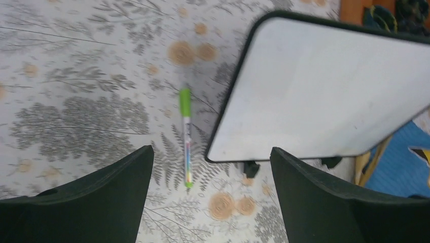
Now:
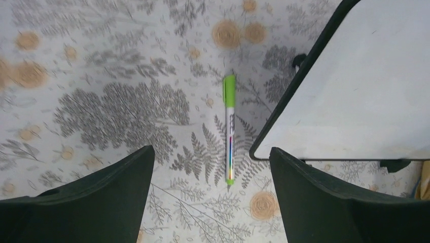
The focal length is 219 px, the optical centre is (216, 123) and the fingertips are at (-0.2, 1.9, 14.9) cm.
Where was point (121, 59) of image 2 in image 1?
[82, 75]
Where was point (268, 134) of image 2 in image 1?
[215, 140]
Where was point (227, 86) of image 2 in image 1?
[183, 98]
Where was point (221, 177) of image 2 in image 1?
[180, 182]
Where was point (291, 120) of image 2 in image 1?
[233, 126]
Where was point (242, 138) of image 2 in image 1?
[199, 144]
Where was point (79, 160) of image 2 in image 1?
[37, 172]
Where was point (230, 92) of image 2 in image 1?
[186, 103]
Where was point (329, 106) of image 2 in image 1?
[263, 111]
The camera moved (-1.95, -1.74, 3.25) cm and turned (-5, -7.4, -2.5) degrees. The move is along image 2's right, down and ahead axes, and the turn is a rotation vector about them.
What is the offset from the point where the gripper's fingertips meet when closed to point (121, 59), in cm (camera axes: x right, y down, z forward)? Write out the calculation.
Match in image 1: (82, 75)
Lens distortion: small
Without the rotation = (82, 75) rotated by (5, 7.4, 2.5) degrees = (118, 53)
Parallax in y = 53 - 59 = -6 px, too small to triangulate
Estimated depth ≈ 26.4 cm
Right of the camera = (x - centre x) * depth / focal length = (121 - 216) * 26.4 / 219 = -11.5 cm
Down from the camera = (y - centre y) * depth / focal length = (59 - 123) * 26.4 / 219 = -7.7 cm
From the fingertips = (right, down, depth) - fingertips = (-11.5, -7.7, 26.4) - (-0.2, 1.9, 14.9) = (-11.3, -9.6, 11.5) cm
Would closing now pinch that exact spot? no
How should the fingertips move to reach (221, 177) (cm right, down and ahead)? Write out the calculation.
Match in image 1: (180, 182)
Lens distortion: small
Without the rotation = (180, 182) rotated by (5, 7.4, 2.5) degrees = (207, 160)
Parallax in y = 160 - 177 = -17 px
Pixels from centre = 160 - 123 = 37 px
Depth = (focal length * move down - pixels from centre * move ahead) / parallax = (219 * (-1.74) - 37 * 3.25) / (-17) = (-381.06 - 120.25) / (-17) = -501.31 / (-17) = 29.5 cm
Right of the camera = (x - centre x) * depth / focal length = (221 - 216) * 29.5 / 219 = 0.7 cm
Down from the camera = (y - centre y) * depth / focal length = (177 - 123) * 29.5 / 219 = 7.3 cm
From the fingertips = (right, down, depth) - fingertips = (0.7, 7.3, 29.5) - (-0.2, 1.9, 14.9) = (0.9, 5.4, 14.6) cm
Would closing now pinch that exact spot? no
